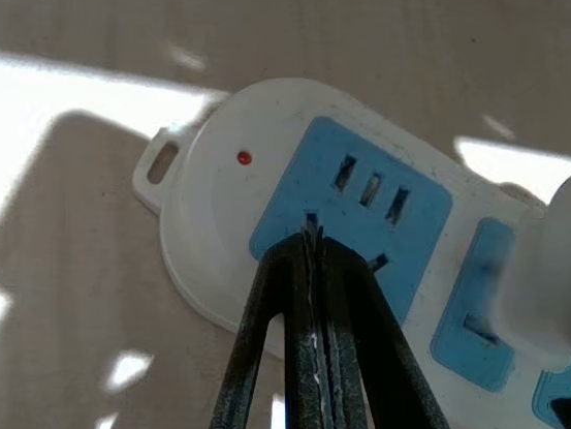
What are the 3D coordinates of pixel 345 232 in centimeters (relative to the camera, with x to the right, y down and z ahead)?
(1.3, 0.4, 14.9)

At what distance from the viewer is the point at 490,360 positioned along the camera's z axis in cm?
14.8

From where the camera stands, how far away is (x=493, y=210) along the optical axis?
6.26 inches

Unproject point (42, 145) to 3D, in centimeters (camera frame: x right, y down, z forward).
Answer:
(-5.3, -1.5, 14.8)

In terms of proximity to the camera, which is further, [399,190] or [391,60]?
[391,60]

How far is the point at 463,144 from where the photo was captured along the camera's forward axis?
0.194 m

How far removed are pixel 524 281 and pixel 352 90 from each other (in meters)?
0.077

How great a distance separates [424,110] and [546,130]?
39mm

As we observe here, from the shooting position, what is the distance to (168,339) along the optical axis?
0.146 metres

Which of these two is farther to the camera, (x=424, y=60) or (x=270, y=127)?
(x=424, y=60)

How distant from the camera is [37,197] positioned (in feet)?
0.473

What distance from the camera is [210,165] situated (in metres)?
0.147

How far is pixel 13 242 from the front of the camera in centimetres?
14.0

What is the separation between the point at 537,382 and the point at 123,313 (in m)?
0.092

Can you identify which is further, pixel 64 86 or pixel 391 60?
pixel 391 60

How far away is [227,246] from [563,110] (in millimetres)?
120

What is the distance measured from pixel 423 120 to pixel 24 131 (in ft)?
0.345

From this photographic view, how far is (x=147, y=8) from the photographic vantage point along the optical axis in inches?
6.74

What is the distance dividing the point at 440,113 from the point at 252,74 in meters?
0.055

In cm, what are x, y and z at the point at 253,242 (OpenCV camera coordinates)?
(-0.7, 0.6, 14.5)

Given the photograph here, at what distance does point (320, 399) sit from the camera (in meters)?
0.088
